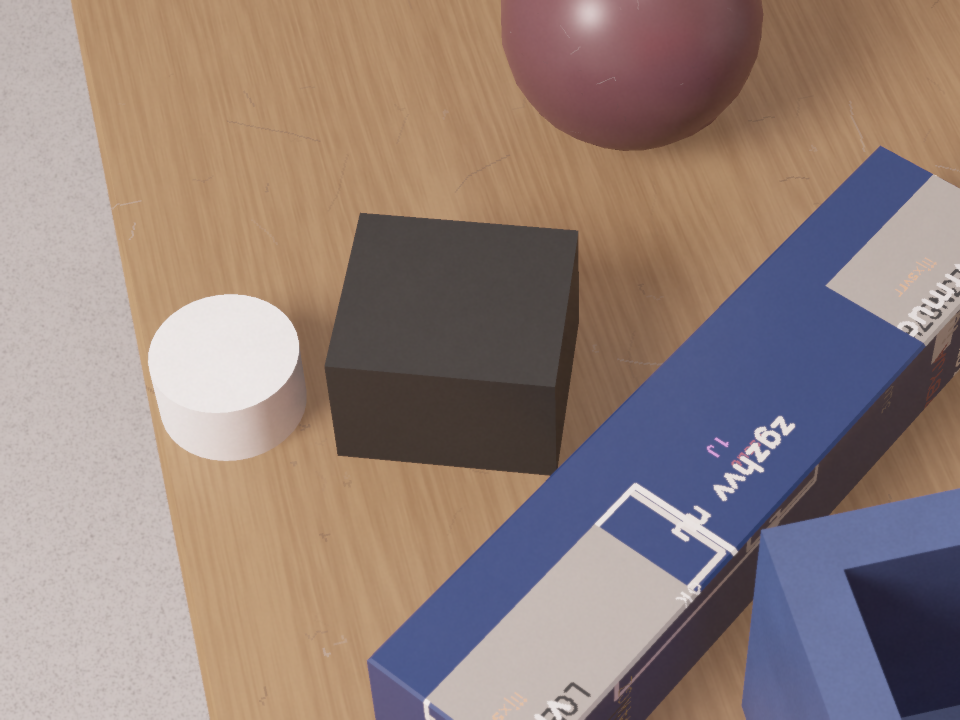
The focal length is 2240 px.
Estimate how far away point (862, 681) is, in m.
0.45
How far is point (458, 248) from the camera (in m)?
0.57
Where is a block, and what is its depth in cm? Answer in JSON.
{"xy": [455, 343], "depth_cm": 55.5}
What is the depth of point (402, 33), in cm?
67.8
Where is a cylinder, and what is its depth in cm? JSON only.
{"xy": [228, 377], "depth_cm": 57.2}
